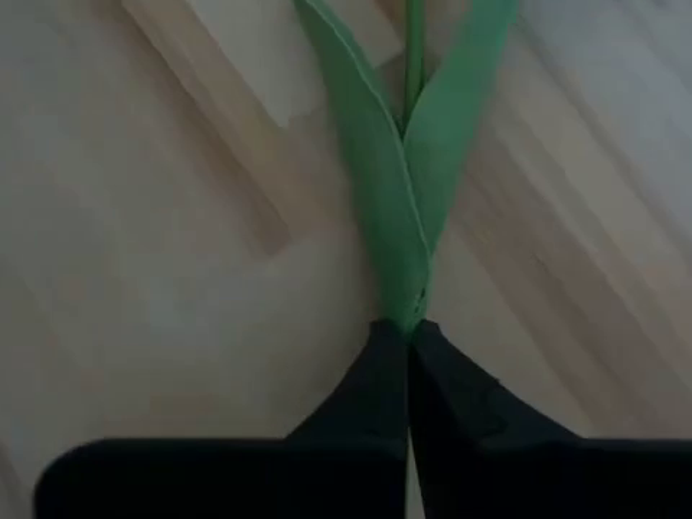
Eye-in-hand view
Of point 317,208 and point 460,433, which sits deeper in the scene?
Point 317,208
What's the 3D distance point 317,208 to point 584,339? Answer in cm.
About 7.3 centimeters
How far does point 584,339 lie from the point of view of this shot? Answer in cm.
About 11.4 centimeters
